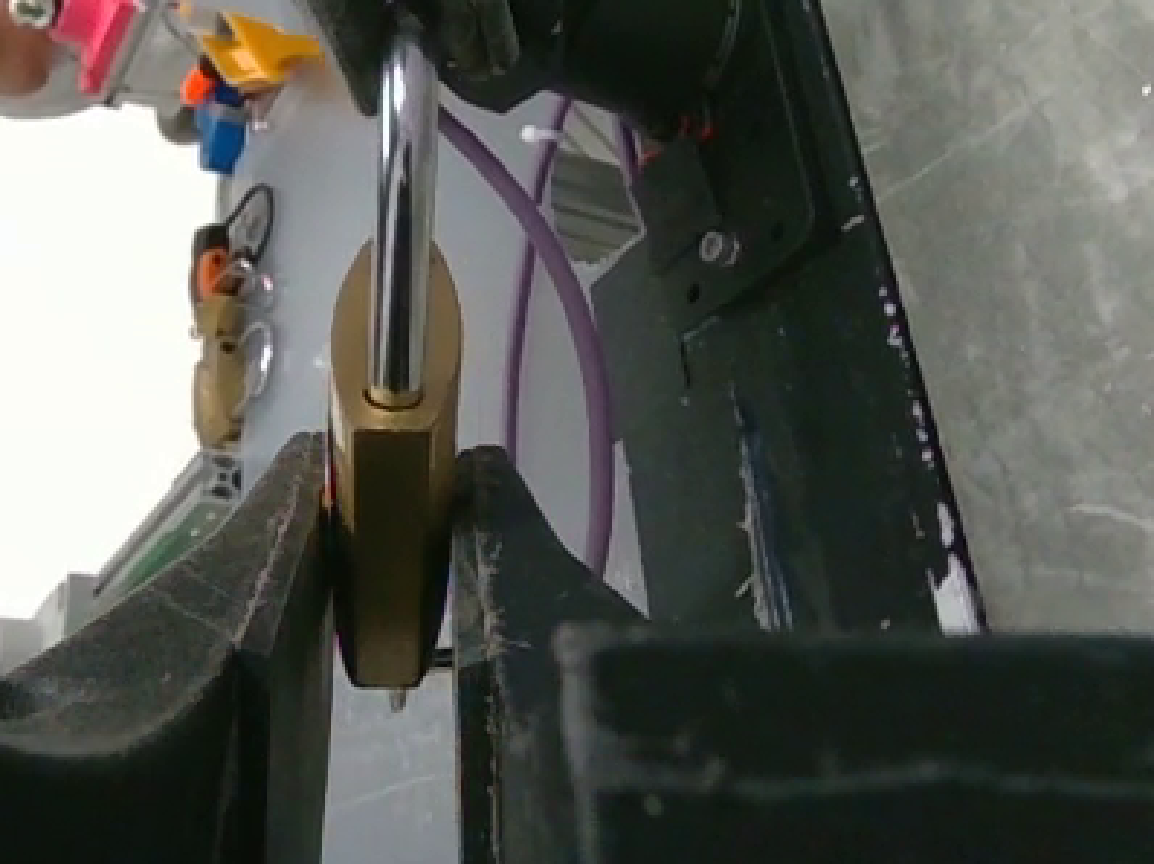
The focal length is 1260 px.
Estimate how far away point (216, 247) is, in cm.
90.8
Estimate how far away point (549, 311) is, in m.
0.500
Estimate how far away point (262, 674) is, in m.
0.079
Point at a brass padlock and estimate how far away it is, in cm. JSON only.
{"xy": [395, 459], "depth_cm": 11.1}
